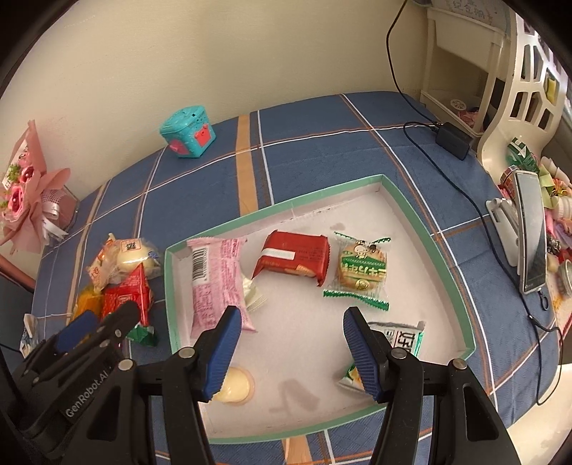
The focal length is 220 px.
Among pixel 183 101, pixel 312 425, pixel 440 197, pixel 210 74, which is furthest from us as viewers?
pixel 183 101

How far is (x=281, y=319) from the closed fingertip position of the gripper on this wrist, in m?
0.092

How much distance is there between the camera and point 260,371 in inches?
7.68

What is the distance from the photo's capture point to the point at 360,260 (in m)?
0.207

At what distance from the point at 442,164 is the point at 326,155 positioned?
196 mm

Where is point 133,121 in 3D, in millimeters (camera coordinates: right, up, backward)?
(-384, 321, -366)

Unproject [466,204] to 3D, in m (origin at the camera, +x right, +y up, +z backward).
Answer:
(0.258, 0.069, -0.238)

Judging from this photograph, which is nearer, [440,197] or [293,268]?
[293,268]

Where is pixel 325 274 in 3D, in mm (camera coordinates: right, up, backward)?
(35, -22, -214)

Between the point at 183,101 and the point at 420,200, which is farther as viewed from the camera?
the point at 183,101

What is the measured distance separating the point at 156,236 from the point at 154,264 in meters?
0.065

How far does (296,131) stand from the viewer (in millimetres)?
345

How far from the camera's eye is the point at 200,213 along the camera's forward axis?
29.6cm

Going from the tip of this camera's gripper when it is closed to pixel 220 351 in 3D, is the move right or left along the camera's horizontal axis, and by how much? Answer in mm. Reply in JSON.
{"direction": "left", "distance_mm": 30}

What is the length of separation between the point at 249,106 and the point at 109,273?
17.45 inches

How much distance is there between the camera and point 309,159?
30.7 centimetres

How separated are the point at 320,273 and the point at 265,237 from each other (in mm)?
88

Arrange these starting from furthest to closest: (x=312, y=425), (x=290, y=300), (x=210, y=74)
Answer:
(x=210, y=74) > (x=290, y=300) > (x=312, y=425)

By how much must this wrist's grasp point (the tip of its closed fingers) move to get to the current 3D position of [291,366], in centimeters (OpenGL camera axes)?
(0.1, -7.5, -6.4)

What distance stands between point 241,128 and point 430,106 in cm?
48.2

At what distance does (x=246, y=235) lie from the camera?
0.872 ft

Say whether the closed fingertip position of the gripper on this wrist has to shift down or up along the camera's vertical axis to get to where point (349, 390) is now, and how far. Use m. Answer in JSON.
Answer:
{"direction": "down", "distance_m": 0.096}

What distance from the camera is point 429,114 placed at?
34.3 centimetres

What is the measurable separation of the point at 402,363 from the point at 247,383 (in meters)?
0.172

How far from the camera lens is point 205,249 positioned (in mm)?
201

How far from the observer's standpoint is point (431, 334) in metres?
0.181
